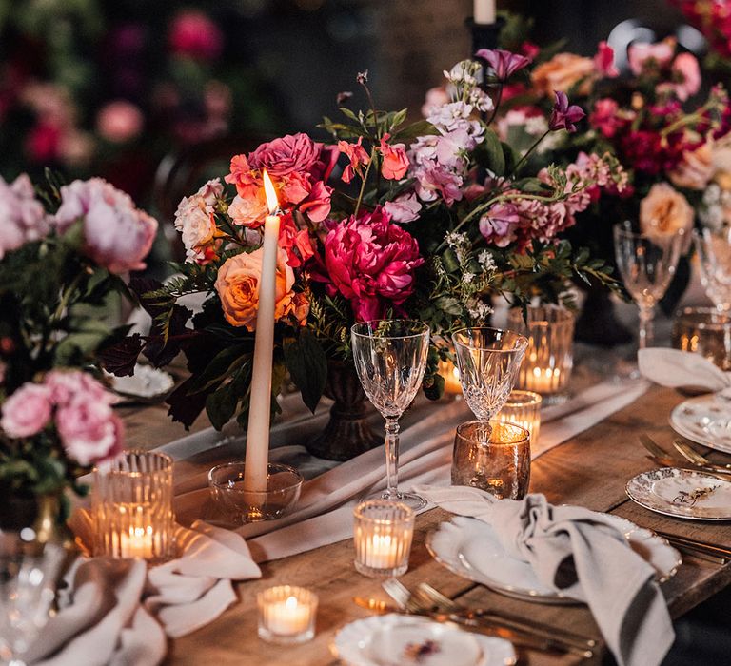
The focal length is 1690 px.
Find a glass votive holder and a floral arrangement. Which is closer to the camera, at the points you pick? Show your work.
Glass votive holder: pixel (134, 507), depth ≈ 167.0 cm
Floral arrangement: pixel (369, 241), depth ≈ 184.3 cm
Compare the depths: 167.0 < 184.3
Closer: glass votive holder
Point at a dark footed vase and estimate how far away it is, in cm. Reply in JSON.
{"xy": [345, 417], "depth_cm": 202.6}
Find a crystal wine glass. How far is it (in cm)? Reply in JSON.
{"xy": [392, 381], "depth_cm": 180.7}
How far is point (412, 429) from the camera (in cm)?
211.6
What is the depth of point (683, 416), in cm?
218.7
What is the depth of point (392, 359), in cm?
179.2
